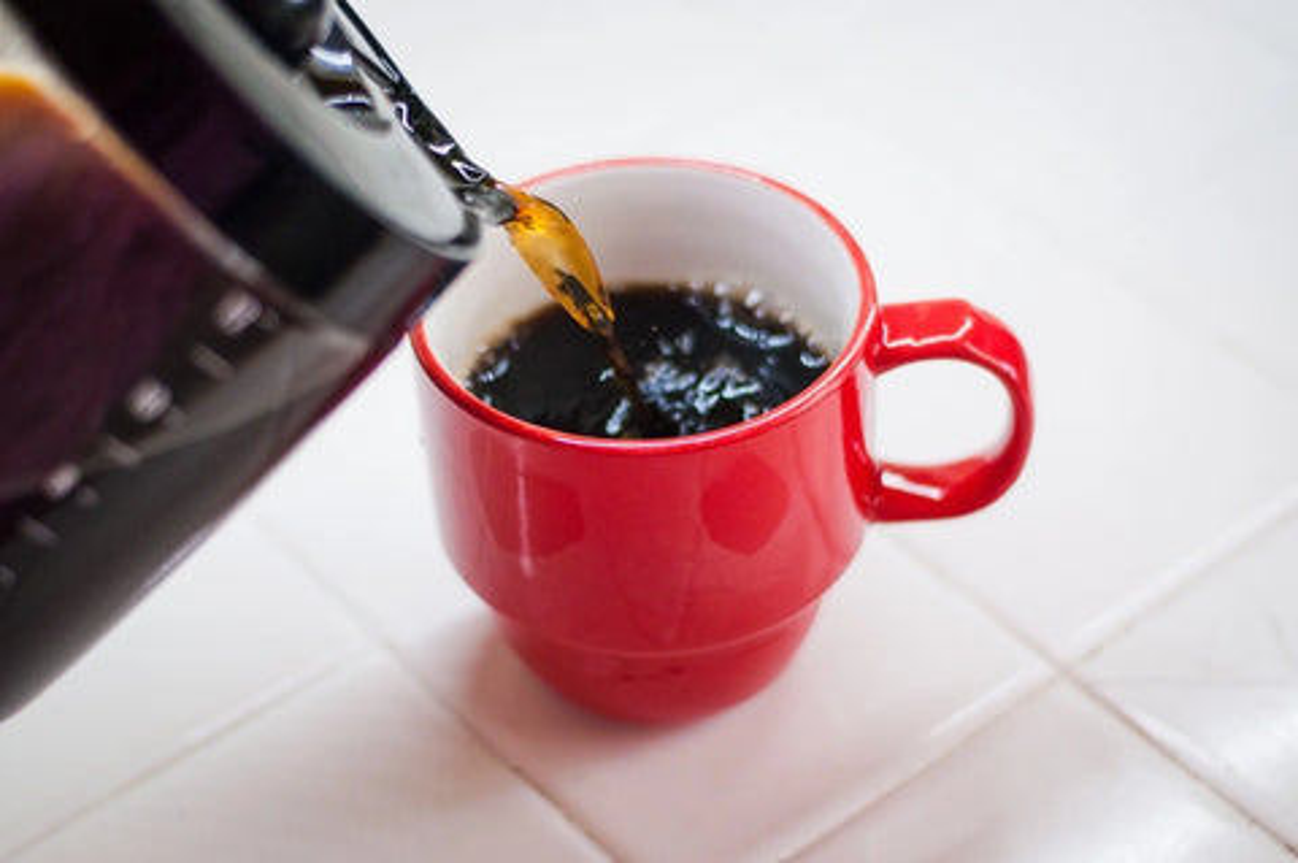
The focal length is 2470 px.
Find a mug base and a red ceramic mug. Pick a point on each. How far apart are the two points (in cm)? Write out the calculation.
Mug base: pixel (661, 672), depth ~ 48.8 cm
Red ceramic mug: pixel (715, 501), depth ~ 45.3 cm
Gap across the image ~ 3.6 cm
Depth gap = 48.8 - 45.3 = 3.5 cm
Total distance = sqrt(gap across the image**2 + depth gap**2) = sqrt(3.6**2 + 3.5**2) = 5.0 cm
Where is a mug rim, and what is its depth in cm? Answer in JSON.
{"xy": [696, 439], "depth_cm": 44.6}
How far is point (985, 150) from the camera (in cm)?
65.9
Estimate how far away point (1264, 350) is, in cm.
58.6
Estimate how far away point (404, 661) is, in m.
0.532
